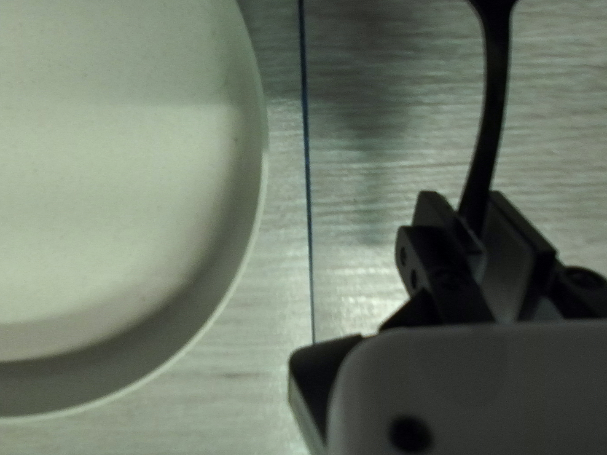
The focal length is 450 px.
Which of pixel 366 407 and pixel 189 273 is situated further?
pixel 189 273

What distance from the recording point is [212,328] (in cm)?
22.2

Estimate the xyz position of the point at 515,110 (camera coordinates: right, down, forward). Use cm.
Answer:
(9.0, -5.0, 19.7)

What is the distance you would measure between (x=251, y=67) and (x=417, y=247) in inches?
3.37

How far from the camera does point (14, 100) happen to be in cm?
17.8

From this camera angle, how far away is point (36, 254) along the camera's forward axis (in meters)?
0.20

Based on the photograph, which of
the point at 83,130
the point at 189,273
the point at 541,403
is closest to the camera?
the point at 541,403

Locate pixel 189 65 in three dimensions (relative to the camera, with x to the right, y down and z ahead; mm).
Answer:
(-46, -64, 178)

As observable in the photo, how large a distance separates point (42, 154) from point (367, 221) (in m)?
0.14

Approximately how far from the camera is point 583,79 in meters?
0.20

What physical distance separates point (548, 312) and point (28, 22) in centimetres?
20.4

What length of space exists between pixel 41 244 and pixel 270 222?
0.10 meters

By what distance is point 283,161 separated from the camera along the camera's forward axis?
0.20m

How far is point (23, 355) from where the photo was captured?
0.21m

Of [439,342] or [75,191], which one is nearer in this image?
[439,342]

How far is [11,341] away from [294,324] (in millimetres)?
137

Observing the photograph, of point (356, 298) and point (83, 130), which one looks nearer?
point (83, 130)

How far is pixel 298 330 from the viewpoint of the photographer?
0.23 metres

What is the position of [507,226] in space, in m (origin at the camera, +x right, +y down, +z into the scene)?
(0.061, 0.000, 0.140)

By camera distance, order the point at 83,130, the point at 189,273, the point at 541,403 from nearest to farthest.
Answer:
the point at 541,403
the point at 83,130
the point at 189,273

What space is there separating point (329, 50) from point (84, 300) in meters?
0.16

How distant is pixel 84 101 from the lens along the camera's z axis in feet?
0.59

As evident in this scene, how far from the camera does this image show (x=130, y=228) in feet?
0.65
